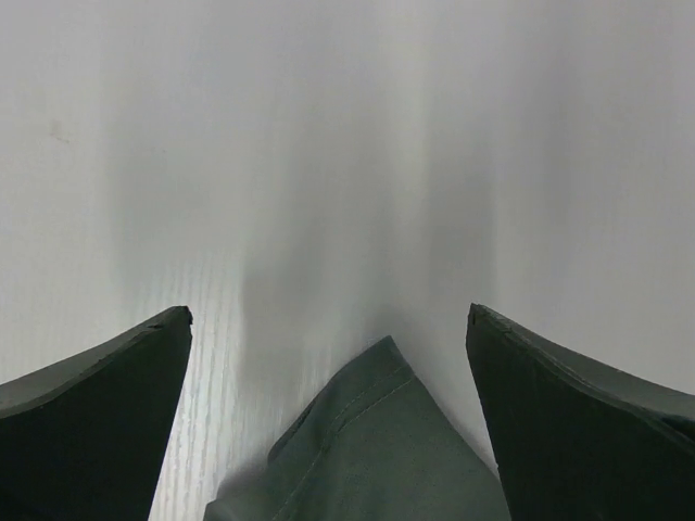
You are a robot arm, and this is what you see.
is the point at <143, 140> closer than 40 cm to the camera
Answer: Yes
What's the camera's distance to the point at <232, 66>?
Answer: Roughly 18.0 cm
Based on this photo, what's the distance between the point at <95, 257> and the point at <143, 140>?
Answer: Roughly 5.0 cm
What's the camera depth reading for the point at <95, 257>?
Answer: Roughly 18.2 cm
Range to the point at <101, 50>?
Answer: Roughly 18.0 cm
